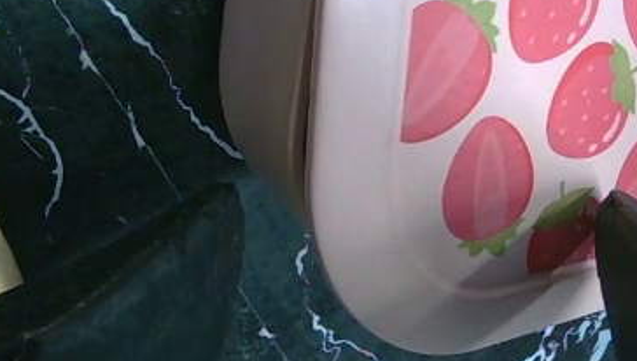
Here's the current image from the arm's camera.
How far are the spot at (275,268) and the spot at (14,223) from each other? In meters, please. Around 0.059 m.
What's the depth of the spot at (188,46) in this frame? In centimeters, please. Around 15.2 cm.
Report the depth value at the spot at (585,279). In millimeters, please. Around 150 mm.
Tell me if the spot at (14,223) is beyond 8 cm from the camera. Yep.
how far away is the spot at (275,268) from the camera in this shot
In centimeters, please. Around 18.5 cm.
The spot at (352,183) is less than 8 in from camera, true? Yep.
